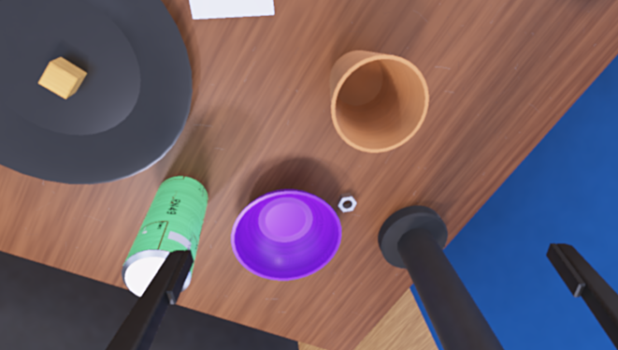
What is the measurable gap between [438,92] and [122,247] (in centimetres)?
40.2

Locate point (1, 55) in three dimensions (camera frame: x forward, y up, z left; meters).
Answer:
(0.356, 0.103, 0.265)

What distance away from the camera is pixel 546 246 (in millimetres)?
674

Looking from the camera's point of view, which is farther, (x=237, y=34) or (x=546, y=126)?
(x=546, y=126)

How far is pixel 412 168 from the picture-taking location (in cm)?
45.9

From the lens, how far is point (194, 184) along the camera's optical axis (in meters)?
0.421

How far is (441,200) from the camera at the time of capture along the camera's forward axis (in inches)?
19.11

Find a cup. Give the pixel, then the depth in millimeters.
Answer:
[377,100], 401 millimeters

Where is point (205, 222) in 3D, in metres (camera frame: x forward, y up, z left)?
(0.461, -0.055, 0.120)

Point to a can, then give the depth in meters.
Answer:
[166,230], 0.340 meters

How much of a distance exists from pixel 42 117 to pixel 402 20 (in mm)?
356

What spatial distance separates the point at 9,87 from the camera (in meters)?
0.368

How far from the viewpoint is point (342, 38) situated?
1.249ft

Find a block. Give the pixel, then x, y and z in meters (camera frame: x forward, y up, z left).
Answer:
(62, 78), at (0.347, 0.082, 0.210)

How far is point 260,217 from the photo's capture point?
1.514 feet

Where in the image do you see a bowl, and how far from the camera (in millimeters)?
[286, 235], 478 millimeters

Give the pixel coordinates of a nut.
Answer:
[343, 199]

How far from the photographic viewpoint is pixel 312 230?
18.71 inches

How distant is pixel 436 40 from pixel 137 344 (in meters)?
0.388

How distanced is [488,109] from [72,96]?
1.411ft

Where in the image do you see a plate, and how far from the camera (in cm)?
(74, 24), 35.0 cm
